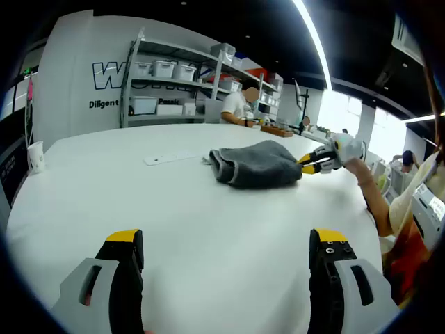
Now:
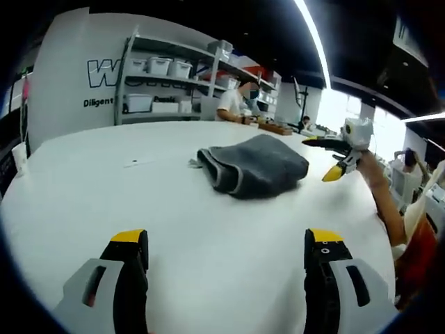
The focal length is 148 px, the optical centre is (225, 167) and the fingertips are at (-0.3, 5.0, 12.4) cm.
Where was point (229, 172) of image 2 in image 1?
[230, 167]
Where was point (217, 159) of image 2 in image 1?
[226, 159]
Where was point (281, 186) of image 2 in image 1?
[281, 183]
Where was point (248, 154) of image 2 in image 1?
[252, 155]
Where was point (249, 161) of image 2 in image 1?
[253, 160]
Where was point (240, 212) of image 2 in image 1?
[245, 204]
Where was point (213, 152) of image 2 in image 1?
[221, 153]
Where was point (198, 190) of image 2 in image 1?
[206, 187]
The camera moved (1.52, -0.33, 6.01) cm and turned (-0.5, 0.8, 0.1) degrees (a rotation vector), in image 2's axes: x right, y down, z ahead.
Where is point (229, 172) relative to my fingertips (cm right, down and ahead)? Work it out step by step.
Same point in image 1: (230, 167)
Lens distortion: small
With the camera's turn undone = (230, 167) rotated by (0.5, -0.8, -0.1) degrees = (228, 166)
Disparity in y = 166 − 172 = -6 px, too small to triangulate
Depth by eye ≈ 25.1 cm
Right of the camera = (x − centre x) × depth / focal length = (229 − 225) × 25.1 / 148 = 0.7 cm
Down from the camera = (y − centre y) × depth / focal length = (172 − 167) × 25.1 / 148 = 0.8 cm
From the fingertips = (right, down, depth) − fingertips = (0.7, 0.8, 25.1) − (-0.3, 5.0, 12.4) = (1.0, -4.2, 12.7) cm
Between the fingers? no
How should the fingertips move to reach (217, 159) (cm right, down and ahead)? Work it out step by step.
Same point in image 1: (226, 159)
Lens distortion: small
With the camera's turn undone = (226, 159) rotated by (0.5, -0.8, -0.1) degrees = (224, 158)
Disparity in x = 224 − 217 = 7 px, too small to triangulate
Depth by eye ≈ 31.3 cm
Right of the camera = (x − centre x) × depth / focal length = (217 − 225) × 31.3 / 148 = -1.7 cm
Down from the camera = (y − centre y) × depth / focal length = (159 − 167) × 31.3 / 148 = -1.7 cm
From the fingertips = (right, down, depth) − fingertips = (-1.7, -1.7, 31.3) − (-0.3, 5.0, 12.4) = (-1.4, -6.7, 18.9) cm
Between the fingers? no
